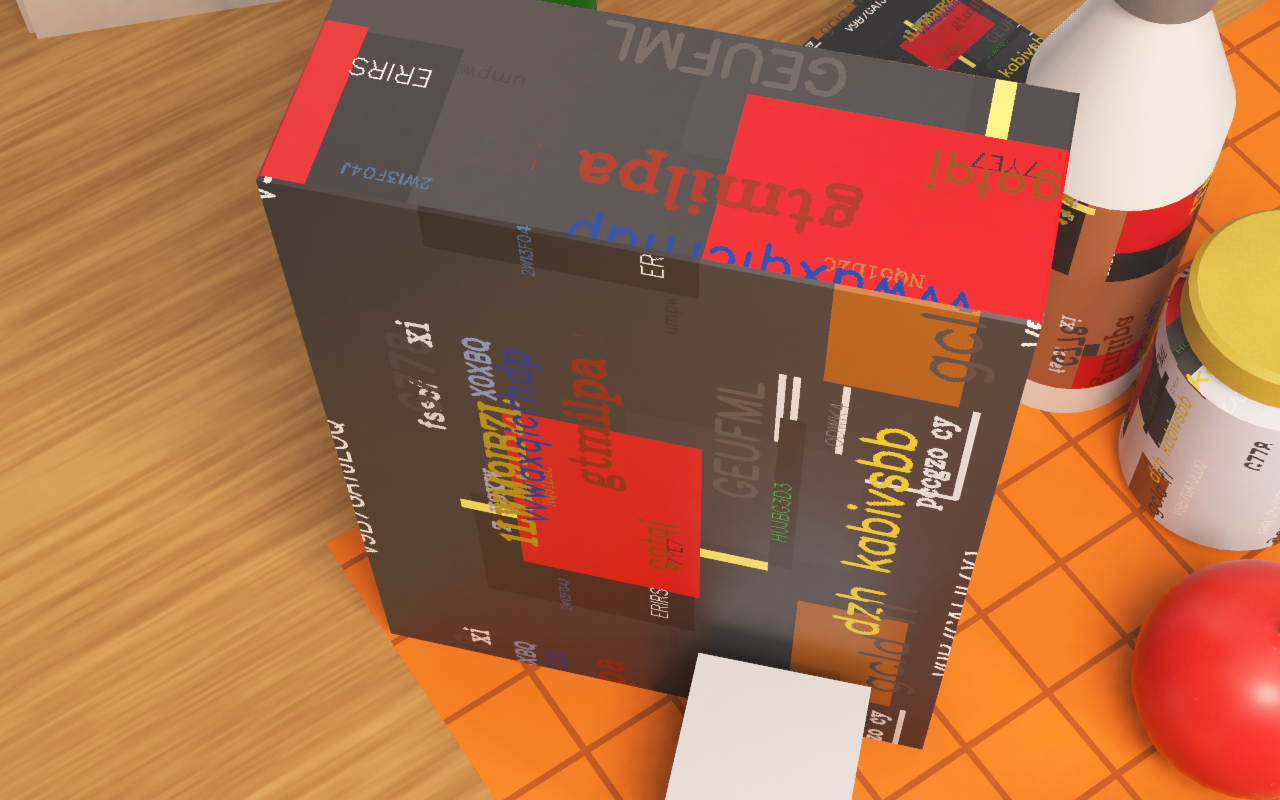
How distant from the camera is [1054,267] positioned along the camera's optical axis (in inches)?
22.97

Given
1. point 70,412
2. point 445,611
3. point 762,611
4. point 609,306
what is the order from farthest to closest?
point 70,412 → point 445,611 → point 762,611 → point 609,306

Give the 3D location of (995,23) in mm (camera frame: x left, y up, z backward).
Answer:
(-124, 131, -694)

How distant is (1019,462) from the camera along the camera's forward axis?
0.64m

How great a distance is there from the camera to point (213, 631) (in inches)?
24.06

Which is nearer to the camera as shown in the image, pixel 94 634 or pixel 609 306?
pixel 609 306

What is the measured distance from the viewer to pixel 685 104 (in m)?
0.42

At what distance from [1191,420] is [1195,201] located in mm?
62

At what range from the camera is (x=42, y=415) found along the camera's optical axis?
2.141 feet

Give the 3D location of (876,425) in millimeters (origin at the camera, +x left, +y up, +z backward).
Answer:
(-52, -6, -439)

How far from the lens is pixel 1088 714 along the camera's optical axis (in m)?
0.59

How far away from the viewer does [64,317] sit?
67.3 cm

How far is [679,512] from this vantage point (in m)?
0.50

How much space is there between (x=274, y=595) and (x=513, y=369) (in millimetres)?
194

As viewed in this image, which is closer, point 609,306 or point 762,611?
point 609,306

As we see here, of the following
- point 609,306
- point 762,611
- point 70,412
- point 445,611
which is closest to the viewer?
point 609,306

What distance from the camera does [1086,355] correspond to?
0.62 m

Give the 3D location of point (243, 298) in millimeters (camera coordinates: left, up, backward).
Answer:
(135, 34, -675)

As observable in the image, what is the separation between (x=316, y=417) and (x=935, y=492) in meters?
0.26

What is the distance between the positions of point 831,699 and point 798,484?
3.86 inches

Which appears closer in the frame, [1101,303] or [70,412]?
[1101,303]

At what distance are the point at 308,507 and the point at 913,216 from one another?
28.7 centimetres
